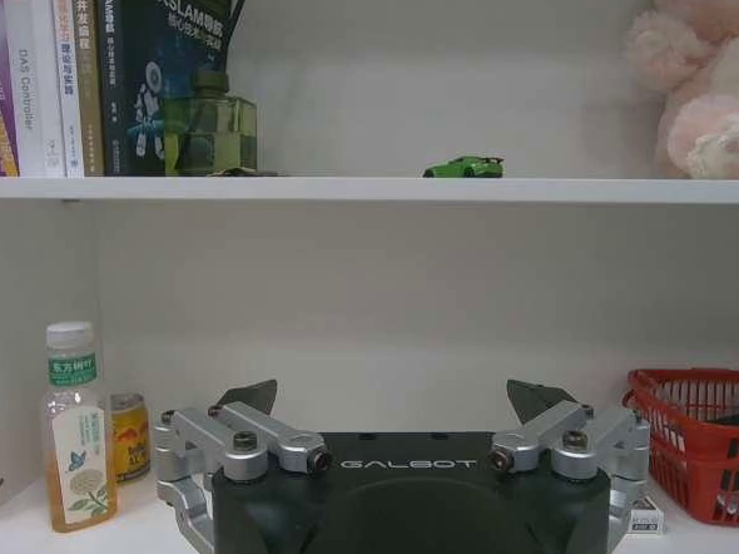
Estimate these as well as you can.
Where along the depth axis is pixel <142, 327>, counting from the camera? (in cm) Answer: about 69.4 centimetres
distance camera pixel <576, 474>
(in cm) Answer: about 12.2 centimetres
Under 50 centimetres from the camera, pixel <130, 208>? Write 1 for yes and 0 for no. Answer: 0
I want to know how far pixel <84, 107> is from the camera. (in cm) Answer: about 46.6 centimetres
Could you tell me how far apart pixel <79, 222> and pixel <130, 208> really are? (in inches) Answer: about 2.6 inches
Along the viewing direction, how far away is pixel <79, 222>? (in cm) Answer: about 64.6 centimetres
